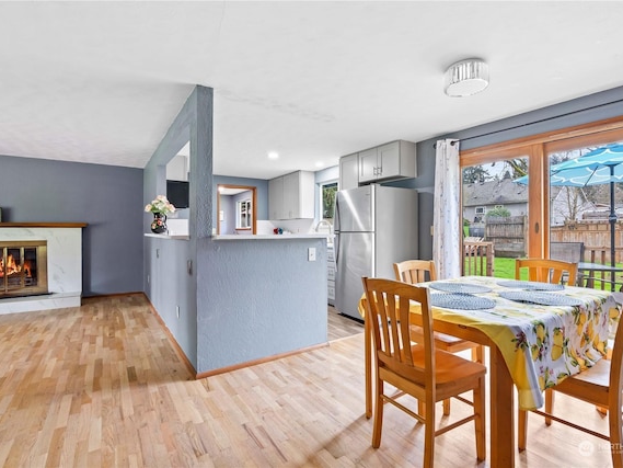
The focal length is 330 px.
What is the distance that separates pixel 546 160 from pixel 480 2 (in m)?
2.03

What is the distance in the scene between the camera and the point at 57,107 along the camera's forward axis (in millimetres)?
2959

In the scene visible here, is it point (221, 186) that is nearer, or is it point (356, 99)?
point (356, 99)

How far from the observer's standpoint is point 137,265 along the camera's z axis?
5.68m

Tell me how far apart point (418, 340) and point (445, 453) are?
21.9 inches

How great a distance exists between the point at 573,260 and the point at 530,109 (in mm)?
1416

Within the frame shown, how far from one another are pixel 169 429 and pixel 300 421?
746mm

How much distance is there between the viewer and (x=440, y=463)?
1601 millimetres

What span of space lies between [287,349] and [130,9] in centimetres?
257

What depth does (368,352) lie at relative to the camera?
1921mm

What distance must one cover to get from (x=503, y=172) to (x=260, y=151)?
9.80 feet

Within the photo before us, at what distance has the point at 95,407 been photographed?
2.09m

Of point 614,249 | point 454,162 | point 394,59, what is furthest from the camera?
point 454,162

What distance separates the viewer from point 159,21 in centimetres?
175

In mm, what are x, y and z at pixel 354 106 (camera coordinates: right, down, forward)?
(385, -1150, 3009)

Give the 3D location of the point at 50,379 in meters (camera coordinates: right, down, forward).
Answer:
(-1.95, 1.09, 2.46)

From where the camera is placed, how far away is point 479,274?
144 inches

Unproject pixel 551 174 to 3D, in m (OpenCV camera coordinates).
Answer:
(2.20, -0.54, 3.07)

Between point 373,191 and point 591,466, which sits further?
point 373,191

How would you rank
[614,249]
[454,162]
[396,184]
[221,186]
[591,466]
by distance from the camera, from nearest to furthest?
1. [591,466]
2. [614,249]
3. [454,162]
4. [396,184]
5. [221,186]

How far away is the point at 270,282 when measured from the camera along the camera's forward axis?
279 centimetres

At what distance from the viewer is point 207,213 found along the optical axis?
248cm

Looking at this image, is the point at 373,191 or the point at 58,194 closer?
the point at 373,191
